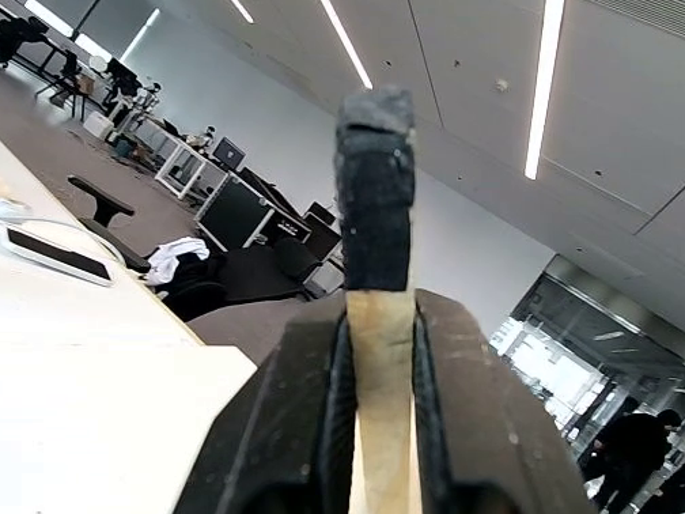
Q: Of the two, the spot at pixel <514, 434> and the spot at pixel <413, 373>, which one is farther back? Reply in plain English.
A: My answer is the spot at pixel <413, 373>.
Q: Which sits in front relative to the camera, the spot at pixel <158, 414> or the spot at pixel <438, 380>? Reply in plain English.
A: It's the spot at pixel <438, 380>.
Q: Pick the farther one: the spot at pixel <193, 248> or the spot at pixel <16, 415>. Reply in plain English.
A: Looks like the spot at pixel <193, 248>.
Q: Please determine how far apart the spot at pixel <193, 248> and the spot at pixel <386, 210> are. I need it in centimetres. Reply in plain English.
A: About 171.1 cm.
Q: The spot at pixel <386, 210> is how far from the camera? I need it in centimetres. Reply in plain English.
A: The spot at pixel <386, 210> sits about 6.9 cm away.
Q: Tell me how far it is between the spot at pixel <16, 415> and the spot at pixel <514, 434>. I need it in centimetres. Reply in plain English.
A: roughly 47.7 cm
